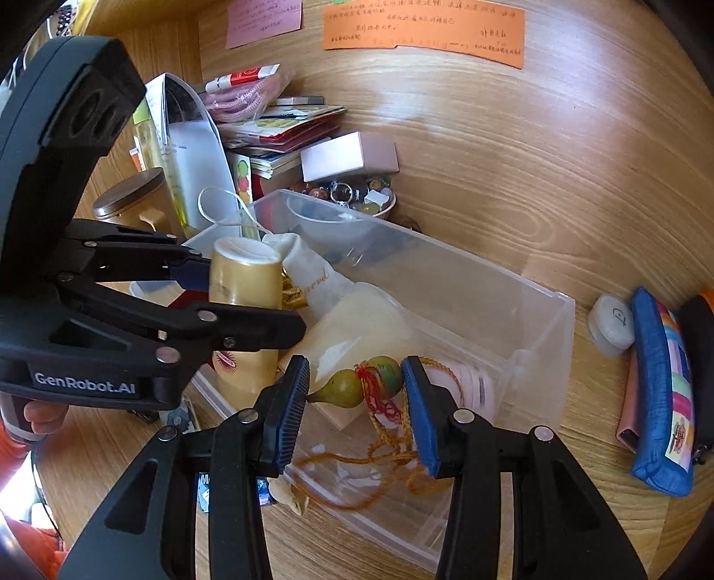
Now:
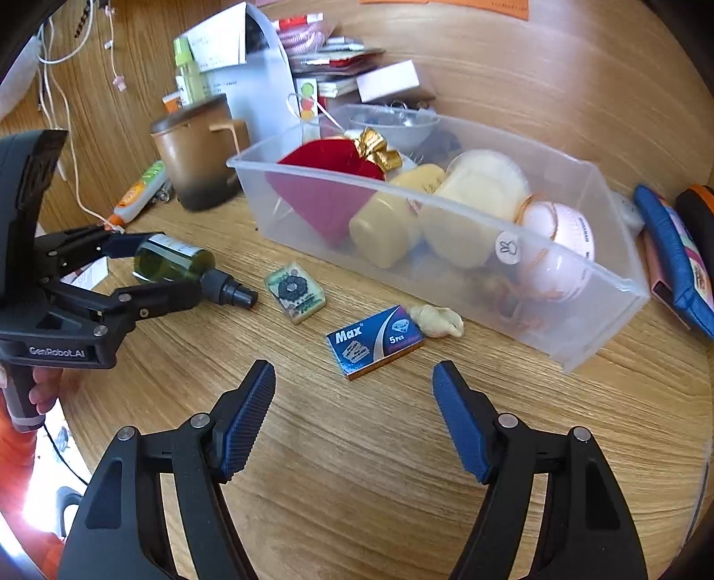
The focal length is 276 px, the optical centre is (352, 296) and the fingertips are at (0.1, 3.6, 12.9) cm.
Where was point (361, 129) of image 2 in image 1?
[289, 225]
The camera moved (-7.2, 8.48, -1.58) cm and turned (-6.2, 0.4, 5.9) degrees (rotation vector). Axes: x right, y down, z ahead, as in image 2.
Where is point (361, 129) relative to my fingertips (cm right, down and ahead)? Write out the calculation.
Match in image 1: (289, 225)
Lens distortion: noticeable, but triangulation still works here
With the camera's turn undone = (289, 225) rotated by (6.2, -0.4, -5.9) degrees = (276, 199)
Disparity in x = 276 - 361 = -85 px
Pixels from centre = 276 - 352 = -76 px
Depth = (focal length × move right - pixels from centre × move ahead) / disparity = (276 × (-7.2) - (-76) × (-1.58)) / (-85) = (-1987.2 - 120.08) / (-85) = -2107.28 / (-85) = 24.8 cm
Right of the camera ≈ 0.9 cm
Down from the camera ≈ -17.3 cm
Offset = (right, down, depth) - fingertips = (0.9, -17.3, 24.8) - (0.1, 3.6, 12.9) = (0.8, -20.9, 11.9) cm
Between the fingers? no
